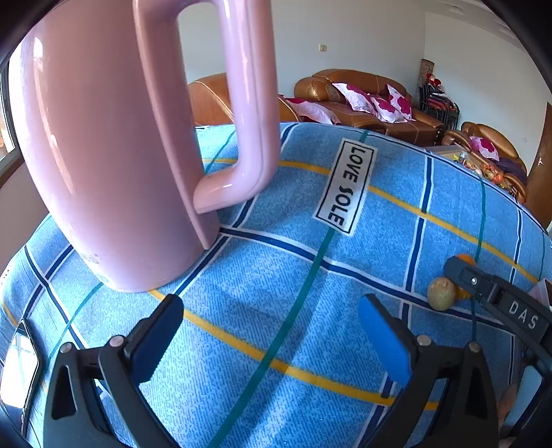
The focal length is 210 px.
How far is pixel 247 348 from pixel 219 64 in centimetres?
212.5

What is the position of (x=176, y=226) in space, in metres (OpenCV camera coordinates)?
(-0.062, -0.006, 0.132)

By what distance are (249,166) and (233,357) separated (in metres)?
0.109

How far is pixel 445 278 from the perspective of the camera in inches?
4.65

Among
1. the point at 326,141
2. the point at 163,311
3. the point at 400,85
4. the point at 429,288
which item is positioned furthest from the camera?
the point at 400,85

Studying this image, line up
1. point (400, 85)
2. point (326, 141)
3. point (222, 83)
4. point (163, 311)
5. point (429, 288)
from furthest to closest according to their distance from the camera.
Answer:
point (400, 85), point (222, 83), point (326, 141), point (429, 288), point (163, 311)

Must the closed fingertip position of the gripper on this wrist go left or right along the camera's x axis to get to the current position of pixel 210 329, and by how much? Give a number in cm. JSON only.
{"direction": "left", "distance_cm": 3.7}

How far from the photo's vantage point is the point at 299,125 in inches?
8.38

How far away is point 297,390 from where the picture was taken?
0.095 metres

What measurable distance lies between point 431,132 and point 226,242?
303.7cm

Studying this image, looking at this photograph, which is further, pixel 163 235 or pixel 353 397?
pixel 163 235

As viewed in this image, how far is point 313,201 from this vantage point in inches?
7.02

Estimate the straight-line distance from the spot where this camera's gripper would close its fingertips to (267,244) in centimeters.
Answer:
4.3

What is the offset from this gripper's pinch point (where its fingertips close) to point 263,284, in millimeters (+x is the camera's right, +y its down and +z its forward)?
(-4, -1, 14)

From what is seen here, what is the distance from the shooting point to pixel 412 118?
6.667 feet

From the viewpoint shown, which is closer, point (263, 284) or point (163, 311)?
point (163, 311)

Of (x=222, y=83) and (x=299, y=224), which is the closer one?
(x=299, y=224)

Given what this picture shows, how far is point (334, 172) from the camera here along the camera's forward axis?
17.9 cm

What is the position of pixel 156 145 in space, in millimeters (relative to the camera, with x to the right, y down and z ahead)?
(-61, -49, 95)

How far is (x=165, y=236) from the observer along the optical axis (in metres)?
0.128

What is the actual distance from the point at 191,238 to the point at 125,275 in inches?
2.33

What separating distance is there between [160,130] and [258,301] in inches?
4.74

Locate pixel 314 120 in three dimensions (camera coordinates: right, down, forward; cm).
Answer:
(25.2, -64.8, 104.2)

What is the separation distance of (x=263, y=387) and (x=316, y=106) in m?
1.312

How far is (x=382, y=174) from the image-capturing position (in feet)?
0.559

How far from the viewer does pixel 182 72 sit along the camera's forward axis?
89 millimetres

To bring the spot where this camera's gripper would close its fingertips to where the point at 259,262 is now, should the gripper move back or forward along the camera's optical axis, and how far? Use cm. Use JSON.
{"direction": "forward", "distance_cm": 2.5}
